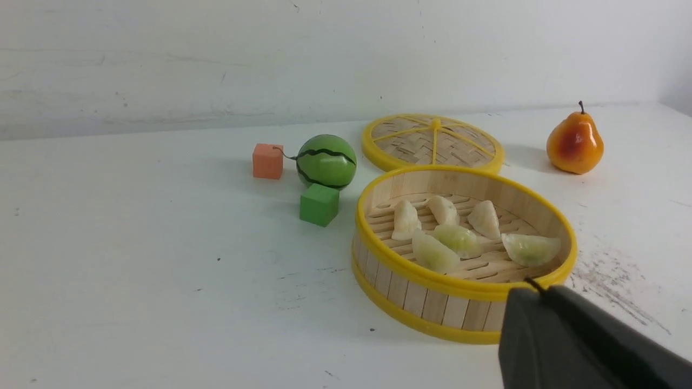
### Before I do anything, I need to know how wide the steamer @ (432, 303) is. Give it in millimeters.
about 206 mm

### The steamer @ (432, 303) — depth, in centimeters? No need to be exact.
about 43 cm

